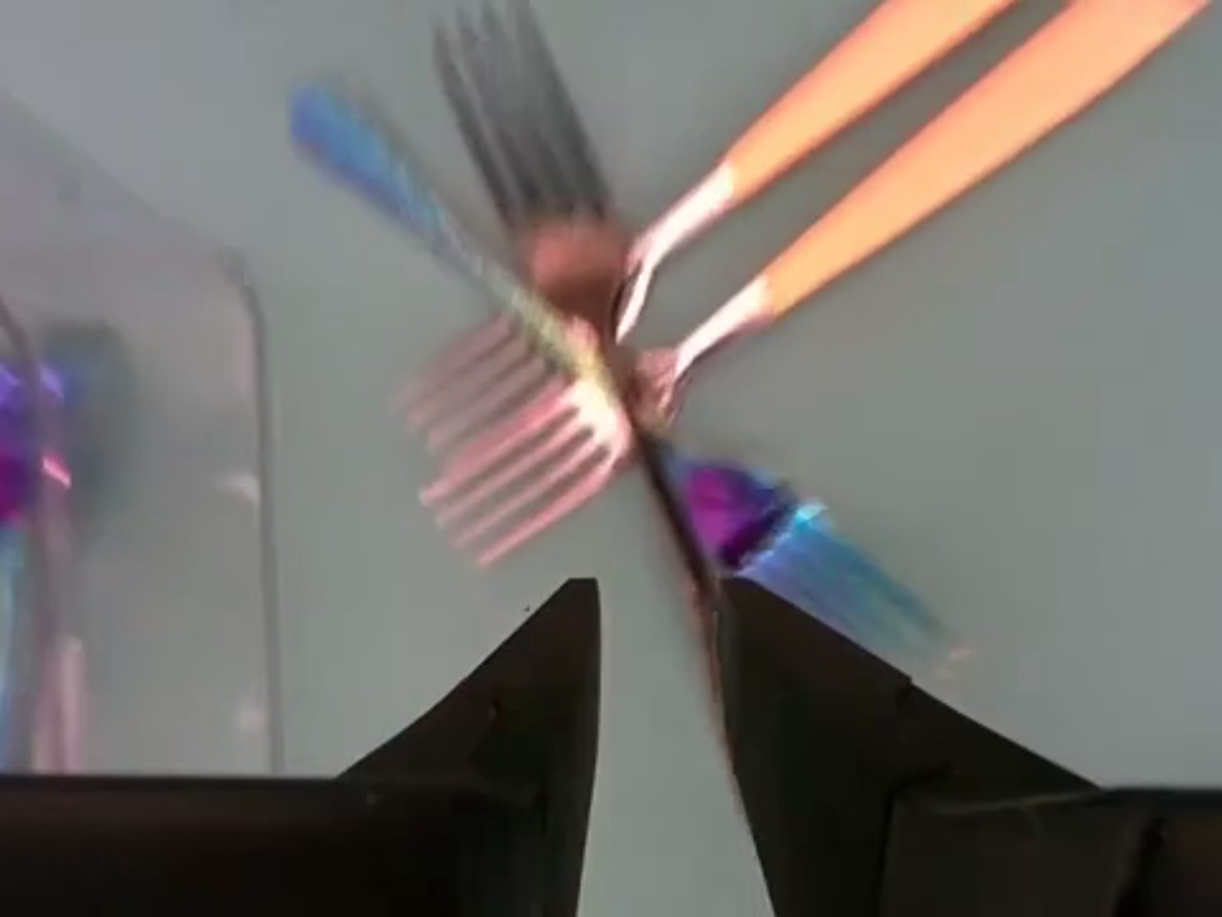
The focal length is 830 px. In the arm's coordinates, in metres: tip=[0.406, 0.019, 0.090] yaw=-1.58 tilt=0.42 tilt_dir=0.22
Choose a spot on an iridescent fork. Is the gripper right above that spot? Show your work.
Iridescent fork: pixel (423, 210)
Where the gripper would land: (660, 568)
Error right in the picture ≈ -0.058 m
Error up in the picture ≈ 0.089 m
Picture right, in the arm's axes = (cos(yaw), sin(yaw)) = (cos(-1.58), sin(-1.58)) = (-0.009, -1.000)
Picture up, in the arm's axes = (-sin(yaw), cos(yaw)) = (1.000, -0.009)
Move = error right × picture right + error up × picture up = -0.058 × (-0.009, -1.000) + 0.089 × (1.000, -0.009) = (0.090, 0.057) m
New position = tip + move = (0.406, 0.019) + (0.090, 0.057) = (0.496, 0.076) m
Length of the move = √(0.090² + 0.057²) = 0.107 m
Lined up (within 0.02 m)? 0.107 ≥ 0.02, so no
